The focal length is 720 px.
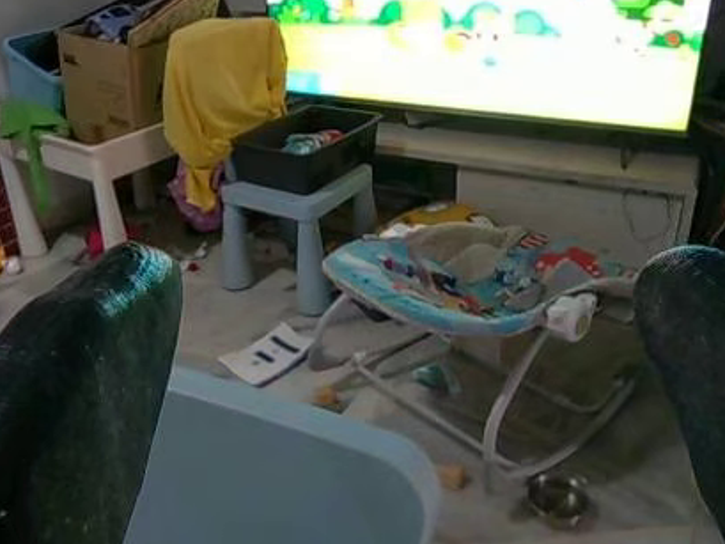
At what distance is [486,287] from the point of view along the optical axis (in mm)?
1438

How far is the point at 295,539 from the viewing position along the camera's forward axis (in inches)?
16.87

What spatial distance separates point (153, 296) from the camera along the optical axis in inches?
3.57

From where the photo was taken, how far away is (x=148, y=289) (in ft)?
0.295

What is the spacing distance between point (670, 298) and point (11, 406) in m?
0.078

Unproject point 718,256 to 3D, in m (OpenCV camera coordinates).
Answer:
(0.046, -0.002, 0.095)

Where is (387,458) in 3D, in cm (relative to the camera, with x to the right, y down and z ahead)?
(1.3, 9.7, 38.2)

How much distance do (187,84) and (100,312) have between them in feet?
5.115

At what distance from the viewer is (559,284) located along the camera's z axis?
1402 millimetres

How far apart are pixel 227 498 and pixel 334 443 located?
3.68 inches

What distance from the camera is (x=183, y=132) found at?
1.577 m

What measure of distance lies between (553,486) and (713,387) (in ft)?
3.831

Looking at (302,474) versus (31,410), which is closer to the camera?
(31,410)

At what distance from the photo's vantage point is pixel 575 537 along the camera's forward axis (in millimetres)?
1114

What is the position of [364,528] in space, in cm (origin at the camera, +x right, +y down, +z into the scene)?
(0.1, 14.0, 40.2)

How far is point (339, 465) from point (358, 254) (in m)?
0.847

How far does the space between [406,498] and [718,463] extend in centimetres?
31.2

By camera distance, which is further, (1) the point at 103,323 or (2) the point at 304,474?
(2) the point at 304,474

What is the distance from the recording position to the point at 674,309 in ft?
0.306

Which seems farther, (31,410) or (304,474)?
(304,474)

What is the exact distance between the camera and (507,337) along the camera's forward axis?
1.091m
